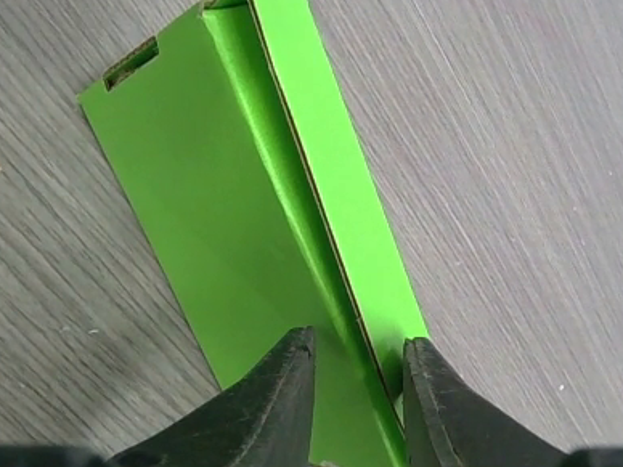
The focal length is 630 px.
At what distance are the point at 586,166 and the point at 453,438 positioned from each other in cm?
34.5

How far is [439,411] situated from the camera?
0.304 feet

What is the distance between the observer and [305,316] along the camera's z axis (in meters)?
0.150

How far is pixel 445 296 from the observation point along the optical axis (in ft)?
0.940

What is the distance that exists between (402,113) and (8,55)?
0.157 m

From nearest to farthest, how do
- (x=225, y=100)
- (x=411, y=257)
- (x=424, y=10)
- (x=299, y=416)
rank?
(x=299, y=416) < (x=225, y=100) < (x=411, y=257) < (x=424, y=10)

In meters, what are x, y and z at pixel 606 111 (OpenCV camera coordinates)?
(0.196, -0.081, 0.407)

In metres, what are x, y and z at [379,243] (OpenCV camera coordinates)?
(0.016, 0.002, 0.146)

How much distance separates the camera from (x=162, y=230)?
18.8 cm

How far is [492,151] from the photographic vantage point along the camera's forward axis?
0.320 m

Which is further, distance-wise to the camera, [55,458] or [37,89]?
[37,89]

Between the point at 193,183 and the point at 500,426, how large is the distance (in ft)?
0.337

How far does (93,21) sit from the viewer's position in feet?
0.651

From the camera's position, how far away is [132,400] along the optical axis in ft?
0.630

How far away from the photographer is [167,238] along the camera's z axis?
0.620ft

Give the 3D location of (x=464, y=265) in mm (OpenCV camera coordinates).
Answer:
(74, 15, 297)

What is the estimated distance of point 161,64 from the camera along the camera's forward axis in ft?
0.492

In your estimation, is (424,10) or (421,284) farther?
(424,10)

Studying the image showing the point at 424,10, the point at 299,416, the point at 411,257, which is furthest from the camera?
the point at 424,10

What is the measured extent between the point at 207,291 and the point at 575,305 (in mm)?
257

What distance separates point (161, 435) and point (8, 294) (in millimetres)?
109

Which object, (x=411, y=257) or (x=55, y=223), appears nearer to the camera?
(x=55, y=223)

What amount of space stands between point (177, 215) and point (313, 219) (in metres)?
0.053
